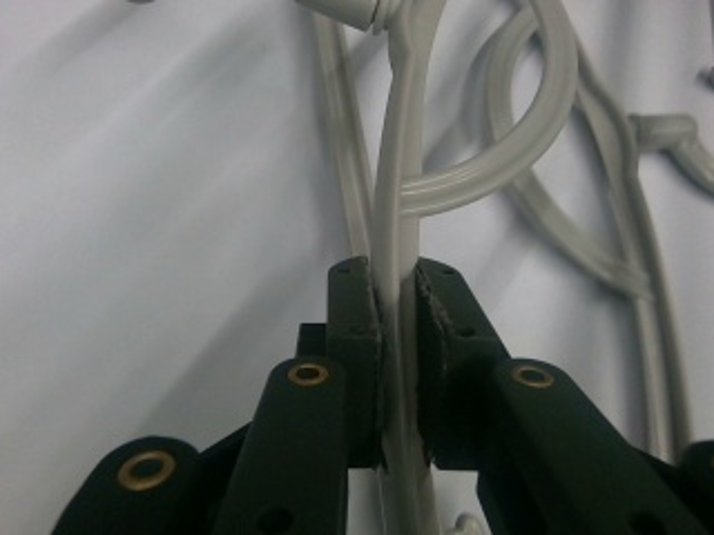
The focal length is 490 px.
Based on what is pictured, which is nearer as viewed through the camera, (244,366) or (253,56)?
(244,366)

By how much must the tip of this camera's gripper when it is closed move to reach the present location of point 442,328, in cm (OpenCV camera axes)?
(0.7, 0.3, -3.1)

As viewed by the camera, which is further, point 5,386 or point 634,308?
point 634,308

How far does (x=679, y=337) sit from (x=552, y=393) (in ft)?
0.393

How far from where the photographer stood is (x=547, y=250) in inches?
6.53

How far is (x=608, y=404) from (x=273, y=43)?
0.561 ft

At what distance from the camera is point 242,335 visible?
145mm

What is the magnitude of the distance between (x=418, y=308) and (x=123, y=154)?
119 millimetres

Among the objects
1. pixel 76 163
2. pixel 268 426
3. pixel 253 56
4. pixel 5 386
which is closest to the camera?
pixel 268 426

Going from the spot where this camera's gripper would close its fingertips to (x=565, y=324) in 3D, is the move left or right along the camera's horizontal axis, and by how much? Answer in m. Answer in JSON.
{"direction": "right", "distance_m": 0.060}

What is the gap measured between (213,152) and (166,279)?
0.154 feet

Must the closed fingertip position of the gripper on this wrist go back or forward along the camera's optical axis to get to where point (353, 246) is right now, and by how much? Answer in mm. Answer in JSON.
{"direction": "forward", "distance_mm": 42}

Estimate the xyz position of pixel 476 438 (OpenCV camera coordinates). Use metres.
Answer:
(0.019, 0.027, 0.078)

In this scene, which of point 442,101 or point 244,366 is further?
point 442,101

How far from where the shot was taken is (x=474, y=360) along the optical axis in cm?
7.7

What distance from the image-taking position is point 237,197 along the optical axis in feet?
0.524

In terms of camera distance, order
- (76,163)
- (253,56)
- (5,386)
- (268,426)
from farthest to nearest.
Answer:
(253,56) → (76,163) → (5,386) → (268,426)

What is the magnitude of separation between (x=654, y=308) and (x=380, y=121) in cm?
11.3

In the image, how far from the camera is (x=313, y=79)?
17.9 centimetres

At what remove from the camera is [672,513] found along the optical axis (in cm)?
4.9

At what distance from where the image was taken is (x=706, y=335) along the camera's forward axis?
164 mm

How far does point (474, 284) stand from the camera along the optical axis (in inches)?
6.26

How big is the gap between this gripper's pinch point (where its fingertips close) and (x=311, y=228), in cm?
5.5

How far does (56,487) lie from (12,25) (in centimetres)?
16.0

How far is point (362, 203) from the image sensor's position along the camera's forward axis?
0.161 metres

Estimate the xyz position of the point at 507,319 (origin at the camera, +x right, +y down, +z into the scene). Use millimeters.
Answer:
(48, 17, 156)

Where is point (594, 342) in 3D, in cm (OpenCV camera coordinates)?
(7.7, 2.4, 15.8)
